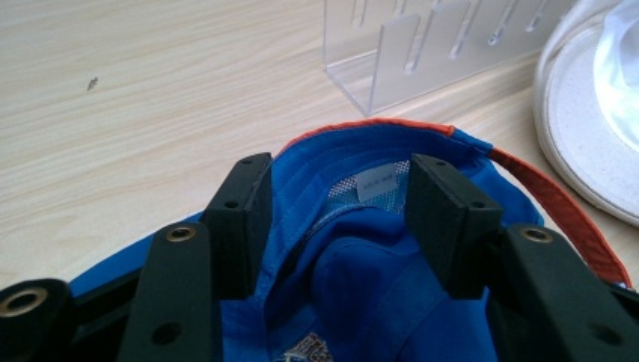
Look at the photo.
Point <505, 231> or point <537, 50>: which one is nearer the camera?
Point <505, 231>.
Okay, how far behind point <401, 202> does point <226, 138> sit?
Approximately 3.0cm.
At what distance from the camera does point <564, 52> appear?
Approximately 21.1cm.
